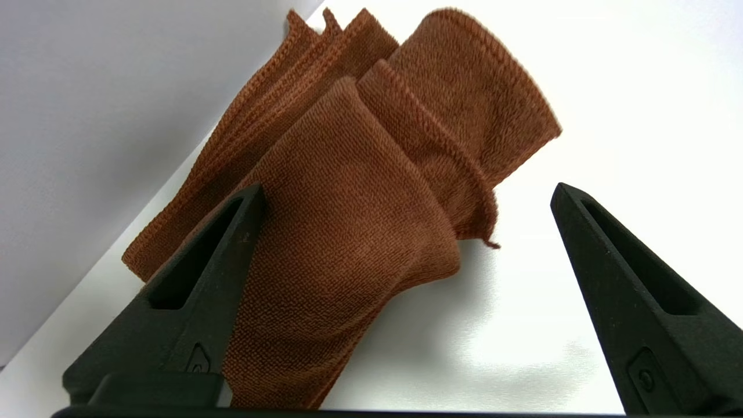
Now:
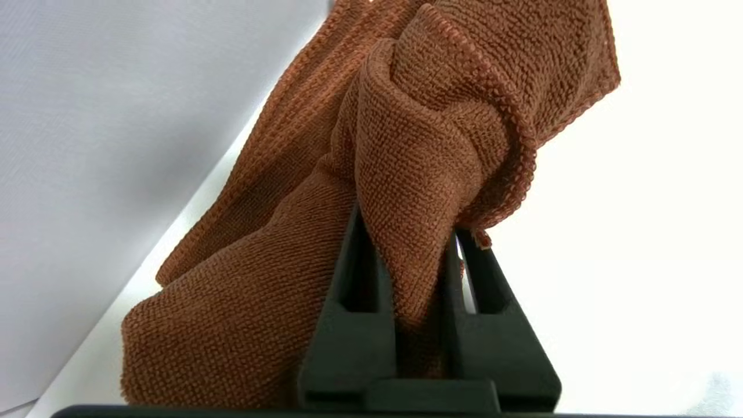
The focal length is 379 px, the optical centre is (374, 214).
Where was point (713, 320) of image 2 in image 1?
[584, 309]
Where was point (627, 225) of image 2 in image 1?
[529, 235]
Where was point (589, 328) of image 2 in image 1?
[496, 313]
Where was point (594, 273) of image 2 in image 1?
[502, 271]
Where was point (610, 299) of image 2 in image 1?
[512, 291]
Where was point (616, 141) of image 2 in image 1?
[525, 170]
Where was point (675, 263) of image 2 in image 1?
[562, 265]
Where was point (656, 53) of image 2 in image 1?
[558, 104]
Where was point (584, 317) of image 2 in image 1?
[492, 304]
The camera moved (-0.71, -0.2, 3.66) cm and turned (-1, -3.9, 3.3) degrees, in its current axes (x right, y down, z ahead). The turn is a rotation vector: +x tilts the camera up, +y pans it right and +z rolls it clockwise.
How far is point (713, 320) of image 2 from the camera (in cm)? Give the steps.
In image 1: (584, 309)
Lens distortion: small
Corrected for the turn = (584, 309) rotated by (1, 3.9, -3.3) degrees = (623, 292)
Disparity in x = 623 − 713 = -90 px
Pixels from centre = 623 − 374 = 249 px
Depth = (focal length × move right − pixels from centre × move ahead) / disparity = (379 × (-0.71) − 249 × 3.66) / (-90) = (-269.09 − 911.34) / (-90) = -1180.43 / (-90) = 13.1 cm
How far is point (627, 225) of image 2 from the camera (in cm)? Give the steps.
In image 1: (529, 235)
Lens distortion: small
Corrected for the turn = (529, 235) rotated by (1, 3.9, -3.3) degrees = (561, 219)
Disparity in x = 561 − 627 = -66 px
Pixels from centre = 561 − 374 = 187 px
Depth = (focal length × move right − pixels from centre × move ahead) / disparity = (379 × (-0.71) − 187 × 3.66) / (-66) = (-269.09 − 684.42) / (-66) = -953.51 / (-66) = 14.4 cm
